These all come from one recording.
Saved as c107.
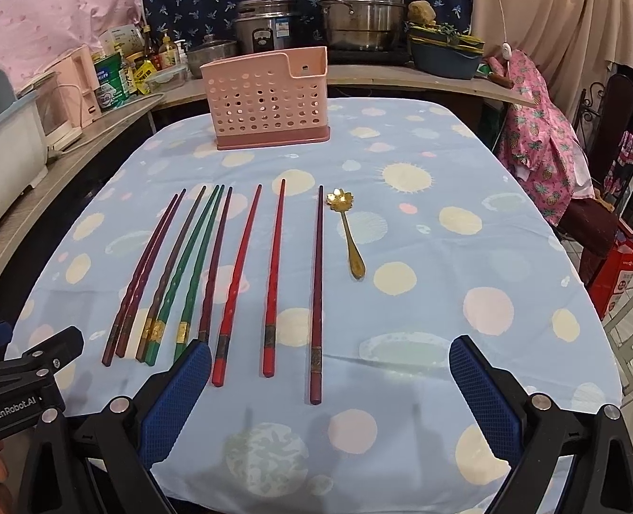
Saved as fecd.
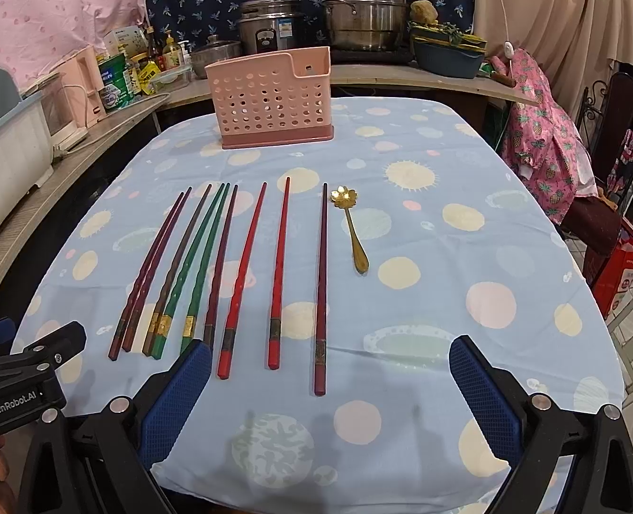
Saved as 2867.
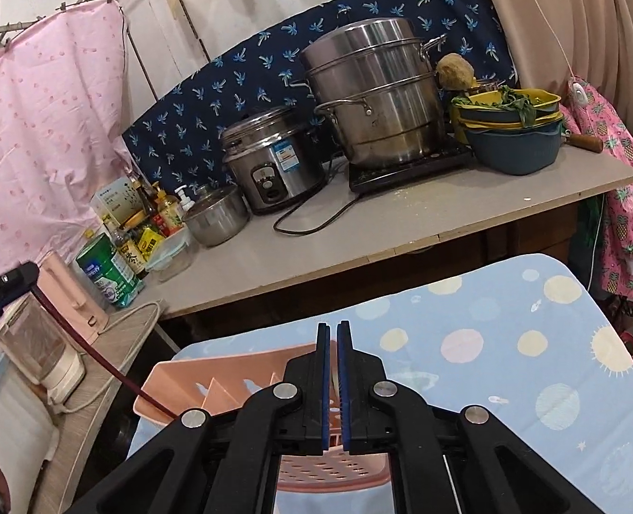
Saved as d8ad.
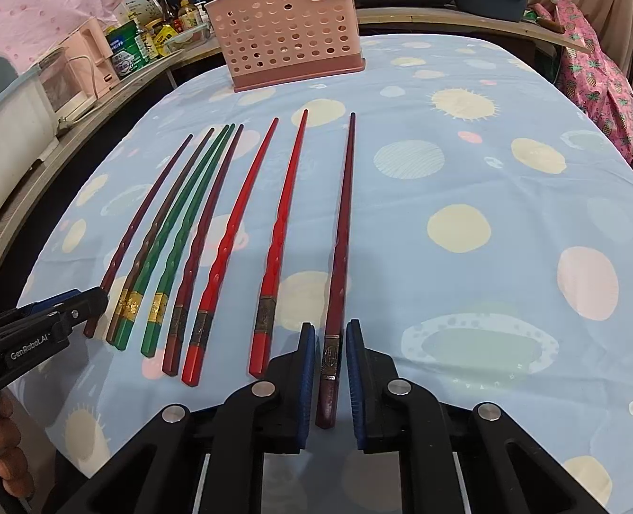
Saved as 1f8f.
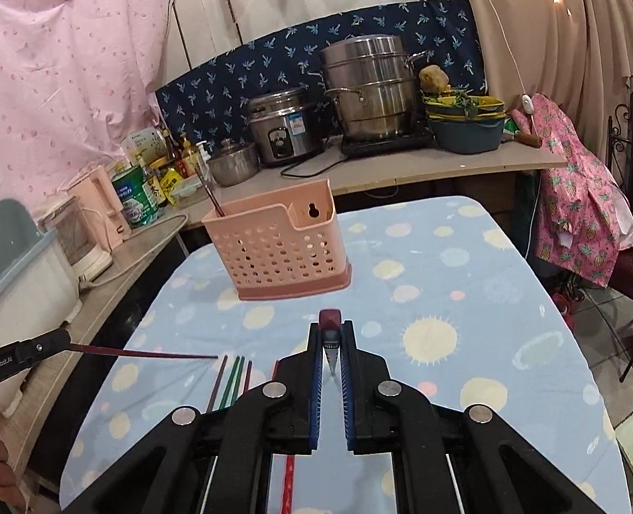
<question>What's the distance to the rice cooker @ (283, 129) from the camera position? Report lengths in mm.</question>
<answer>Approx. 901 millimeters.</answer>
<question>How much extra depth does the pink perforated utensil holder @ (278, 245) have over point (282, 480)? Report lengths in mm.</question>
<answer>Approx. 184 millimeters.</answer>
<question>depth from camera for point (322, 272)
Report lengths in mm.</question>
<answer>Approx. 414 millimeters.</answer>
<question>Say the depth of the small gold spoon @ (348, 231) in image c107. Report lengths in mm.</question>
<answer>Approx. 280 millimeters.</answer>
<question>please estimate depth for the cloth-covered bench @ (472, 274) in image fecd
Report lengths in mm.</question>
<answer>Approx. 228 millimeters.</answer>
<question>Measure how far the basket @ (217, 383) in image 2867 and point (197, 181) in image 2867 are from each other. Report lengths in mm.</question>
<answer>Approx. 1036 millimeters.</answer>
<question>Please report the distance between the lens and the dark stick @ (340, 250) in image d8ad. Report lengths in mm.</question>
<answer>Approx. 153 millimeters.</answer>
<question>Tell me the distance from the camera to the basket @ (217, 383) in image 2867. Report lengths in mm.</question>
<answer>Approx. 227 millimeters.</answer>
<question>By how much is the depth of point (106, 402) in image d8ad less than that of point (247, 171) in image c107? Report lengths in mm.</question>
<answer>250 millimeters.</answer>
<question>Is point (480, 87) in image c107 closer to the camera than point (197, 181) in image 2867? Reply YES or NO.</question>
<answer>YES.</answer>
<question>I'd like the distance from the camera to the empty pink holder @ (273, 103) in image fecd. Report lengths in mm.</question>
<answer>Approx. 390 millimeters.</answer>
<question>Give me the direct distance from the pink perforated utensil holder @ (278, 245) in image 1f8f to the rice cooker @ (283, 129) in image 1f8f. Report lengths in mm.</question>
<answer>Approx. 650 millimeters.</answer>
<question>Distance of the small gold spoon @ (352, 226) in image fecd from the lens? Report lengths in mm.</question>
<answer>Approx. 286 millimeters.</answer>
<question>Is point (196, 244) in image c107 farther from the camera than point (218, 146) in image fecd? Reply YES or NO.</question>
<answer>NO.</answer>
